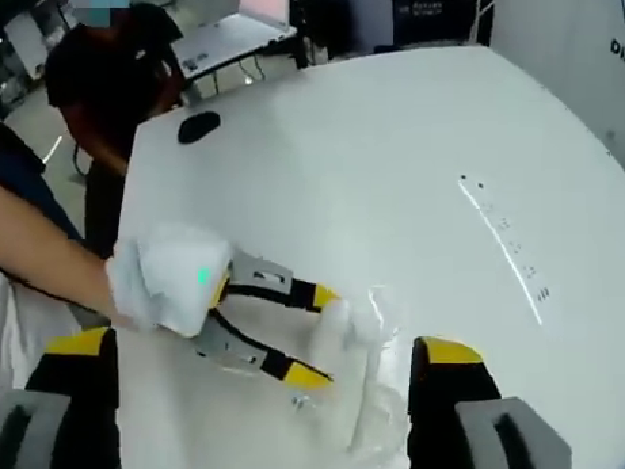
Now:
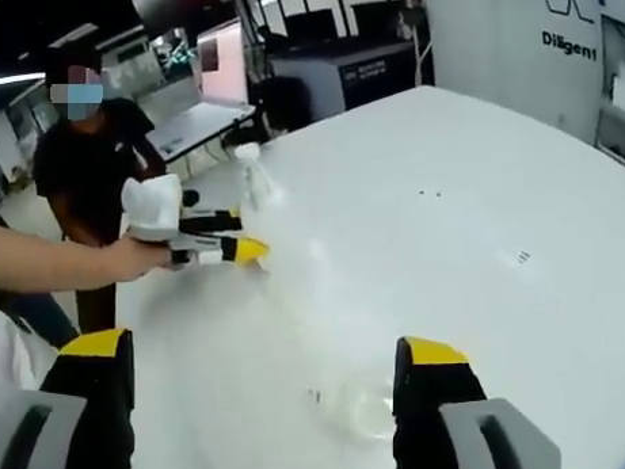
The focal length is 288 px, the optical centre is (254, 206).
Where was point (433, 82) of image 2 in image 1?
[488, 42]
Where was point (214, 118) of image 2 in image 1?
[249, 35]
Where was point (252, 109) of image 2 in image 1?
[293, 31]
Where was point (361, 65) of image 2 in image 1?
[416, 1]
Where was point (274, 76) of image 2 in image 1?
out of view
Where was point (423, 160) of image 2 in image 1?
[471, 134]
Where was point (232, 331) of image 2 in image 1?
hidden
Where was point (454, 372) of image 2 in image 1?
on the gripper
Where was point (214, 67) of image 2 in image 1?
out of view
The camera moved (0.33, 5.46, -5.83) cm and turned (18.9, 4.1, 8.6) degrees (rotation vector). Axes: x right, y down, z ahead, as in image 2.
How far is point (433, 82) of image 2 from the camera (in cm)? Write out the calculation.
Match in image 1: (488, 42)
Lens distortion: too large to triangulate
Depth ≈ 222.1 cm
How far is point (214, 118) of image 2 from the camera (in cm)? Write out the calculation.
Match in image 1: (249, 35)
Lens distortion: too large to triangulate
Depth ≈ 75.6 cm
